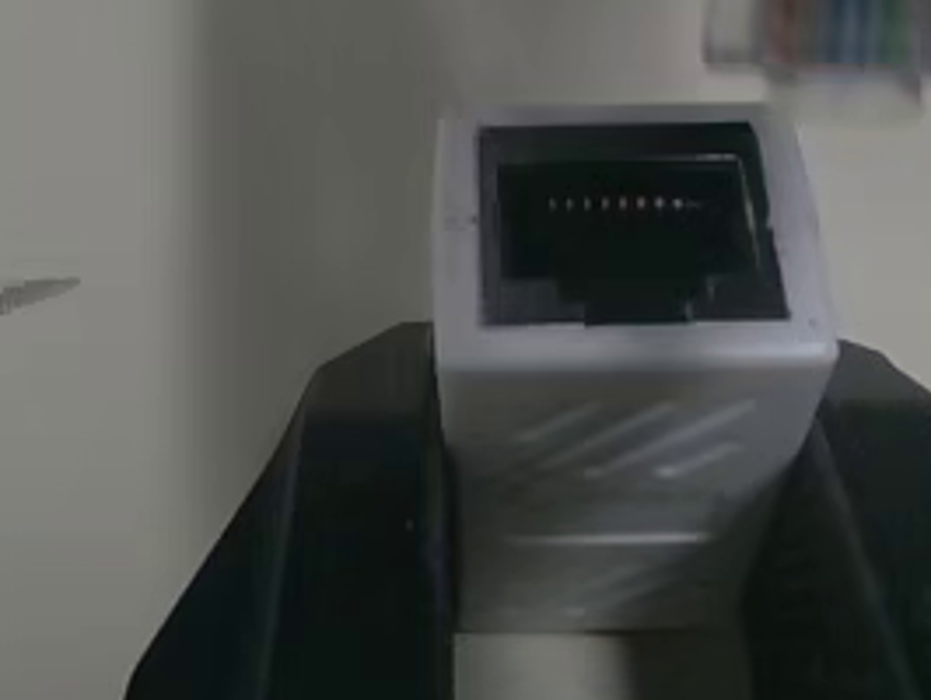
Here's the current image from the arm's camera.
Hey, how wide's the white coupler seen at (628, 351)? 0.8 in.
